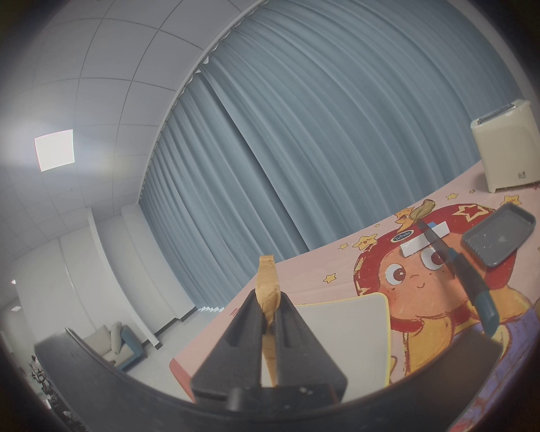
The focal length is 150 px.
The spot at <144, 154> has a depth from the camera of 186.6 centimeters.
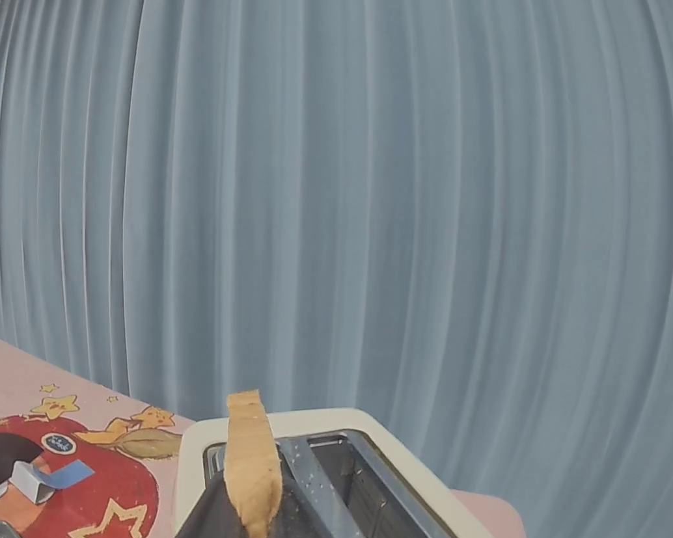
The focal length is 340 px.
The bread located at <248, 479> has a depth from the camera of 6.5 centimeters.
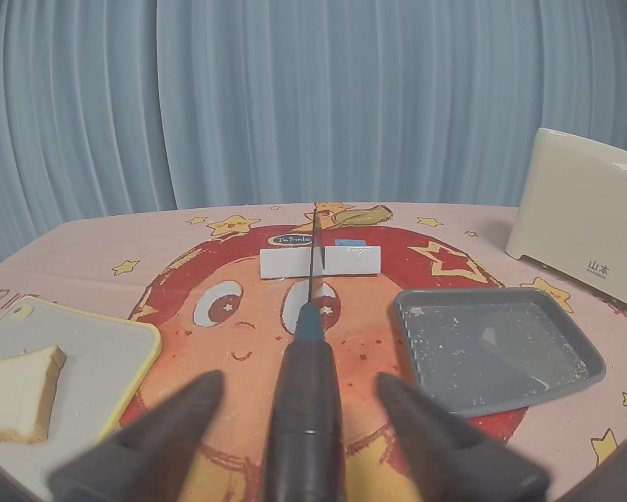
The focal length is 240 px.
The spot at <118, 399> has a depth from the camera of 10.7 centimeters.
